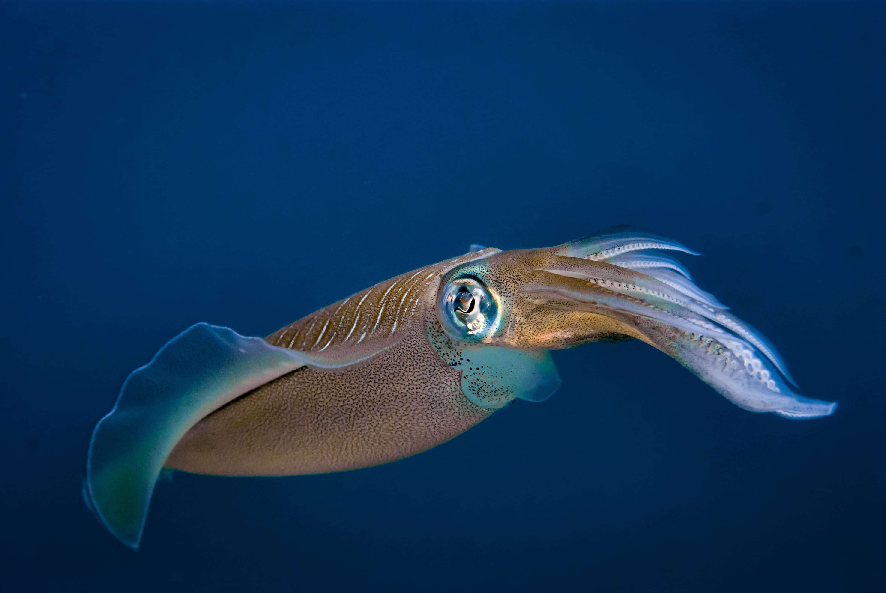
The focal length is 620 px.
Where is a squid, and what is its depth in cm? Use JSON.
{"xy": [412, 365], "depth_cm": 22.0}
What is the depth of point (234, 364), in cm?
19.8
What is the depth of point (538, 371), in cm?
22.0
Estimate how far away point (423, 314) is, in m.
0.217
